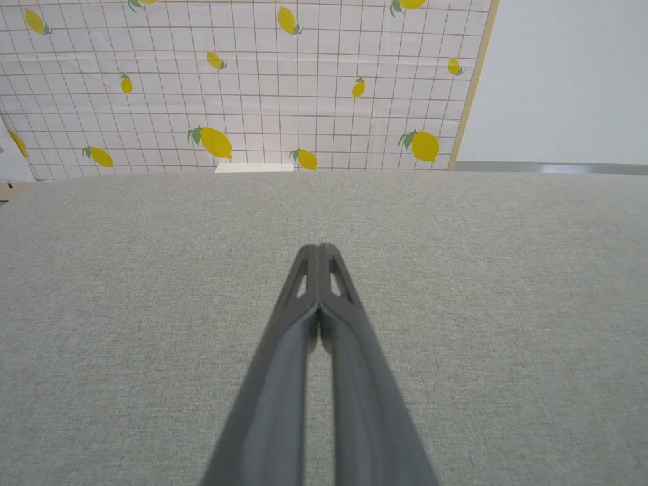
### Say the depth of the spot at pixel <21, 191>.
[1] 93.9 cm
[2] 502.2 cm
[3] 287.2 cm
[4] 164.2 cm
1

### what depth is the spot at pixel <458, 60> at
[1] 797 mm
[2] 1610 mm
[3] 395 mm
1

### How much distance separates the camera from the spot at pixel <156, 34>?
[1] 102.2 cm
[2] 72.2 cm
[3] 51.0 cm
2

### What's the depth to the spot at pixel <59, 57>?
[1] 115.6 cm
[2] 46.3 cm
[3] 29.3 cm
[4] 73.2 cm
4

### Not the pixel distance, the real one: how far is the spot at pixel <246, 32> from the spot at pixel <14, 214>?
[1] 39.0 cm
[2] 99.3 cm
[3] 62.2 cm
3

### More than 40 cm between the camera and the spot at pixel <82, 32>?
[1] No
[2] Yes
2

